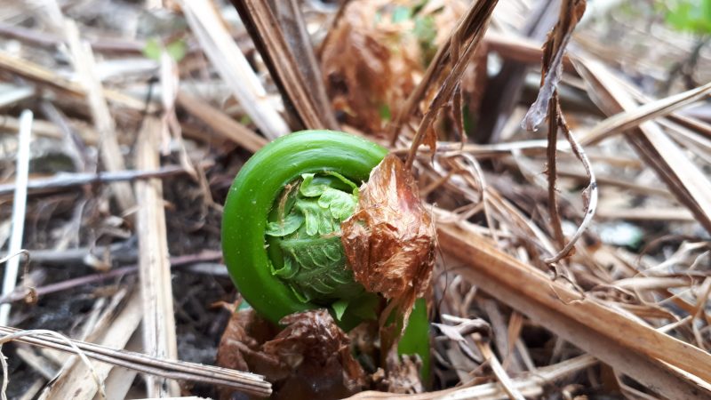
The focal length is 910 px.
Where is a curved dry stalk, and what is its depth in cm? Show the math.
Location: (586, 194)
Edges: (555, 96), (563, 258)
Apparent size = sqrt((563 - 555)^2 + (258 - 96)^2) = 162 px
Actual size ≈ 3.0 cm
Distance = focal length * actual size / apparent size = 910 * 3.0 / 162 = 16.9 cm
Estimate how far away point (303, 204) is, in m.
0.170
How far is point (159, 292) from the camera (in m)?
0.200
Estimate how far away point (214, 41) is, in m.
0.236
